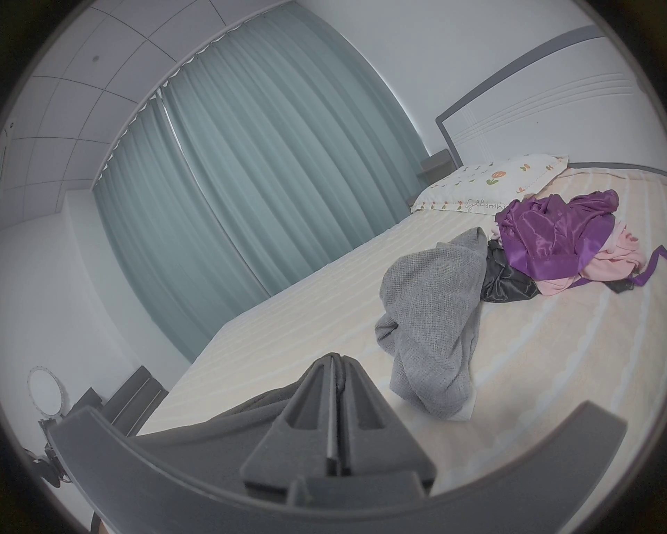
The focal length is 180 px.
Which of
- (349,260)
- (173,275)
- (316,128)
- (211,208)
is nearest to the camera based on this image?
(349,260)

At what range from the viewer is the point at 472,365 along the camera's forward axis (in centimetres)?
17.3

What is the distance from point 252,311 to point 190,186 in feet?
3.942

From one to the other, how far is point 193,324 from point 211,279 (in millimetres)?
685

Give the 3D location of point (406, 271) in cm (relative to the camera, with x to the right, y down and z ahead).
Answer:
(10.3, 0.6, 24.3)

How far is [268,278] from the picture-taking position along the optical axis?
4.723ft

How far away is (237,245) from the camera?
1354mm

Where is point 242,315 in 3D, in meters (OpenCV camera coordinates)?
(-0.611, 0.326, 1.111)

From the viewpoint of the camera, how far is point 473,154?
742 millimetres

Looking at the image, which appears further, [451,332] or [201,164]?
[201,164]

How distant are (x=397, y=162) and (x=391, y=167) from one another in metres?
0.069

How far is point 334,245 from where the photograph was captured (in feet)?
4.562

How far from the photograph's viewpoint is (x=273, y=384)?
34.3cm

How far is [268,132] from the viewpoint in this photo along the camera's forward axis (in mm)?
1117

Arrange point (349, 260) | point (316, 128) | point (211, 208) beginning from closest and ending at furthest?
point (349, 260), point (316, 128), point (211, 208)

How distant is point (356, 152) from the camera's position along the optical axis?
119.9 centimetres

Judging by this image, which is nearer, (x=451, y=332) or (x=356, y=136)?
(x=451, y=332)

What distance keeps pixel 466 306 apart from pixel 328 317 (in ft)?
1.176

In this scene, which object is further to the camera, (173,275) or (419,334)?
(173,275)

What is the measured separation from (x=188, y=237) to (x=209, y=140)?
85.2 centimetres

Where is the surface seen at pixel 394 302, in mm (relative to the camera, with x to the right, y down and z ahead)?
(83, 48, 235)

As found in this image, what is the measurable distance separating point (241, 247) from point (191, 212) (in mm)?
578

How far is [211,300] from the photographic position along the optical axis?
5.024ft
